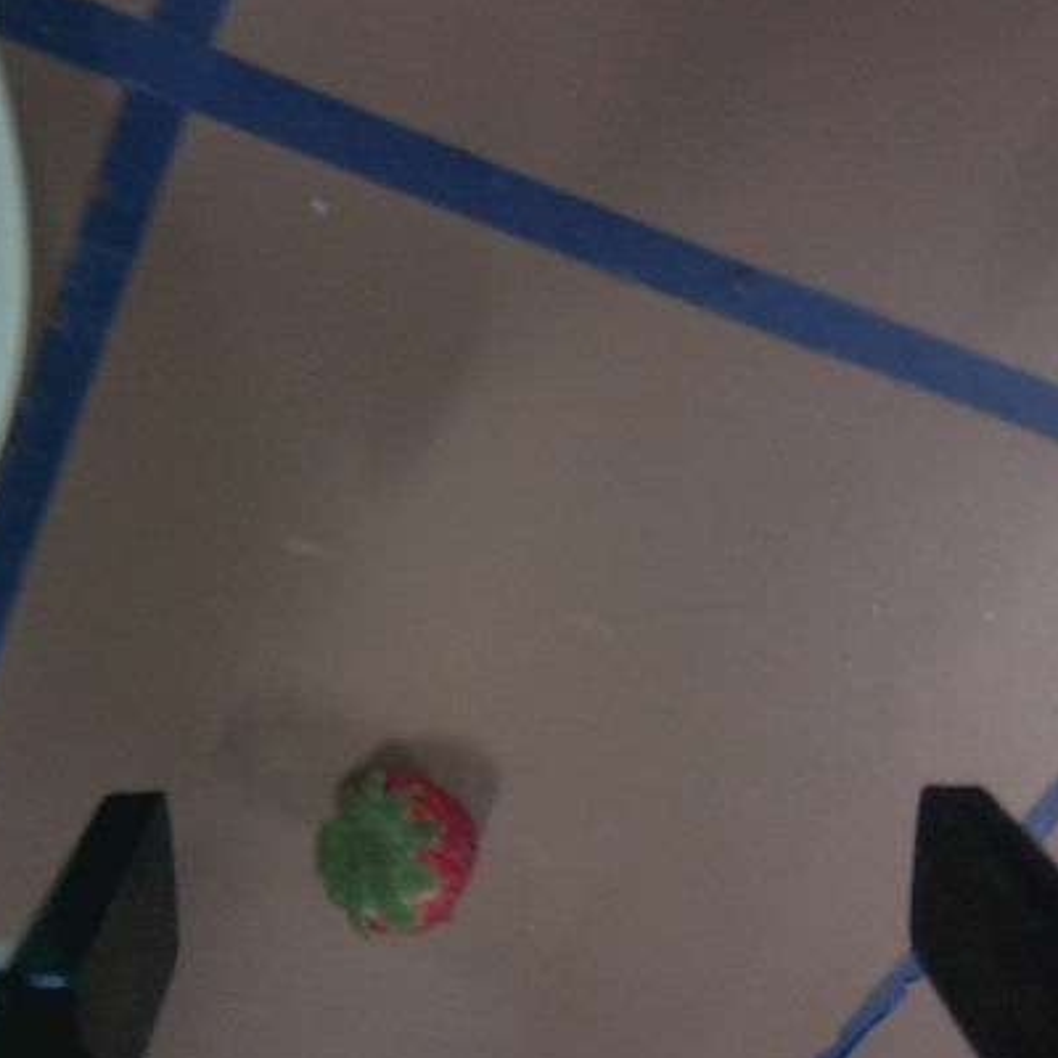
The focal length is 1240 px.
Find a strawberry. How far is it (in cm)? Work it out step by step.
Pixel: (395, 842)
Edge pixels: (396, 771), (396, 932)
Size in the image = 932 - 771 = 161 px
Real size ≈ 3.1 cm
Distance = focal length · real size / size in the image = 1240 · 3.1 / 161 = 23.9 cm
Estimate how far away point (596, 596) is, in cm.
24.1
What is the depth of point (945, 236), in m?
0.211
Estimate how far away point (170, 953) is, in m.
0.146
